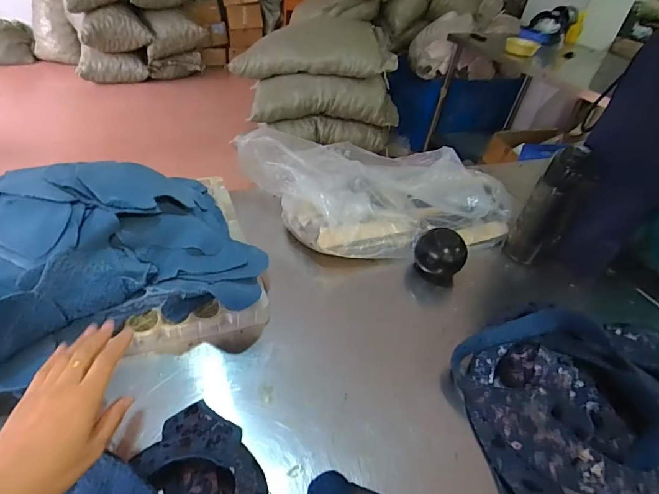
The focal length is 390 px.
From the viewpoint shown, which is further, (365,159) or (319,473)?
(365,159)

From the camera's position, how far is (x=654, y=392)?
469mm

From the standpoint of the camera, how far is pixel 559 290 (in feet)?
2.31

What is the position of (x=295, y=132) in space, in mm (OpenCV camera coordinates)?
(-237, -791, 2673)

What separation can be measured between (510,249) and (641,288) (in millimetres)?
226

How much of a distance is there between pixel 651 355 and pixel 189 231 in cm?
66.0

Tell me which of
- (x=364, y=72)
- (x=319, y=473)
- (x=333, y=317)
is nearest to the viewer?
(x=319, y=473)

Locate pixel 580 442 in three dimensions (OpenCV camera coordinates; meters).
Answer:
(0.261, 0.205, 0.425)

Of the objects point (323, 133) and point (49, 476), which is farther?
point (323, 133)

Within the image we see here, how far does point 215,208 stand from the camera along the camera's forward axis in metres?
0.69

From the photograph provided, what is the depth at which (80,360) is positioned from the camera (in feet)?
1.10

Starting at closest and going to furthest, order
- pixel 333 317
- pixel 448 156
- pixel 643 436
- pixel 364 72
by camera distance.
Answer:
1. pixel 643 436
2. pixel 333 317
3. pixel 448 156
4. pixel 364 72

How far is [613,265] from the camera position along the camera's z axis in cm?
77.1

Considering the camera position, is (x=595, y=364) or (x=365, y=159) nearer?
(x=595, y=364)

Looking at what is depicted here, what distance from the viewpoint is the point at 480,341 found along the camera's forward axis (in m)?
0.54

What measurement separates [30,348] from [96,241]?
138 millimetres

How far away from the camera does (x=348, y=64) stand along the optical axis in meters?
2.44

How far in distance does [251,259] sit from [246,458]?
0.27 meters

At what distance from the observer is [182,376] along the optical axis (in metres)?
0.47

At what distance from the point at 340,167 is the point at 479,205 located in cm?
27.8

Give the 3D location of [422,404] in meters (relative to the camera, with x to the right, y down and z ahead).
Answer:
(0.115, 0.198, 0.498)

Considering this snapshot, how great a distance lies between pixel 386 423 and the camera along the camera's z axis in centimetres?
46.8

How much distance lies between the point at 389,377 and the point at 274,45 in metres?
2.51
